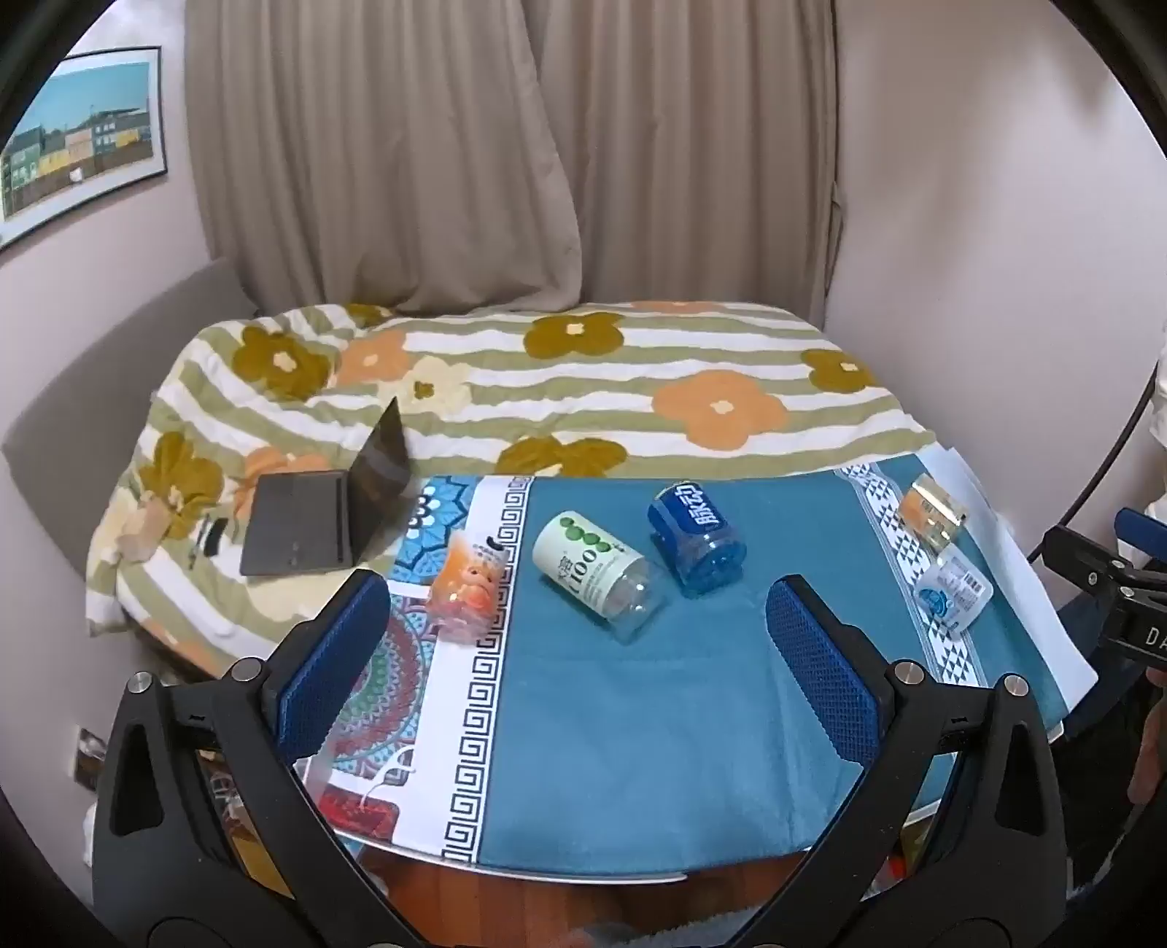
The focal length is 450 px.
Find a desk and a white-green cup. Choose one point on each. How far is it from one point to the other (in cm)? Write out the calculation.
Desk: pixel (657, 693), depth ≈ 32.1 cm
White-green cup: pixel (595, 573), depth ≈ 35.4 cm
Difference in the image plane ≈ 10.9 cm
Depth difference = 35.4 − 32.1 = 3.3 cm
Distance = √(difference in the image plane² + depth difference²) = √(10.9² + 3.3²) = 11.4 cm
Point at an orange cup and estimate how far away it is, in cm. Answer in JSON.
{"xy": [467, 584], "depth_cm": 34.7}
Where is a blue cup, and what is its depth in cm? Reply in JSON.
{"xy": [697, 537], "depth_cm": 37.4}
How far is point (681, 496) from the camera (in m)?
0.409
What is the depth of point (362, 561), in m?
0.673
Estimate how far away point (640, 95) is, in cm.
106.5
